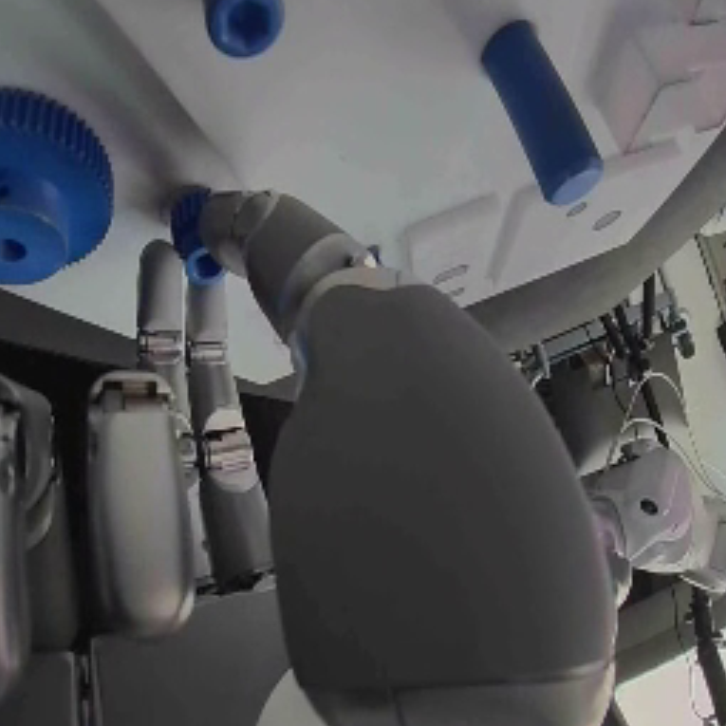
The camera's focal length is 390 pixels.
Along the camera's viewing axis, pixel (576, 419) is 155 cm out.
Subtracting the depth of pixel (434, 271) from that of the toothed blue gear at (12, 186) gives -17 cm.
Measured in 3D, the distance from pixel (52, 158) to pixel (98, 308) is 10 cm.
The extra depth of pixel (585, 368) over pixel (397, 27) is 148 cm.
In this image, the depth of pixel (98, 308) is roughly 15 cm.
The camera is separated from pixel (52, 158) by 7 cm.
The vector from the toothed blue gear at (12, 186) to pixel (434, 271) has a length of 21 cm.
